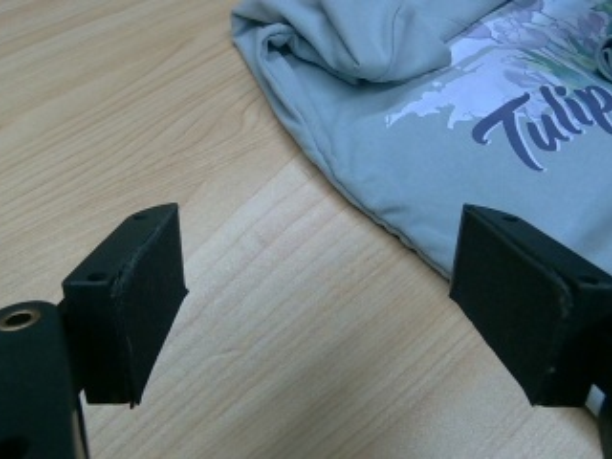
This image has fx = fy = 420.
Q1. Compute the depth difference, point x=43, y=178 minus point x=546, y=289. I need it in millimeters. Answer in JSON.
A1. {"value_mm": 108}

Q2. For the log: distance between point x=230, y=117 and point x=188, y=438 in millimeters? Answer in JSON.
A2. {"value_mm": 145}

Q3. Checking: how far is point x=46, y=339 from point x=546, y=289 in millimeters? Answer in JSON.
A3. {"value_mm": 84}

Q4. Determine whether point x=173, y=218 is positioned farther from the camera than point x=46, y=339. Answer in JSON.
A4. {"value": true}

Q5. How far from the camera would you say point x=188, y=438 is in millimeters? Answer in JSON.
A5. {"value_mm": 129}

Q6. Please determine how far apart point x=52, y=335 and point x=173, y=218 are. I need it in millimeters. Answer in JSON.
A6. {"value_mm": 40}

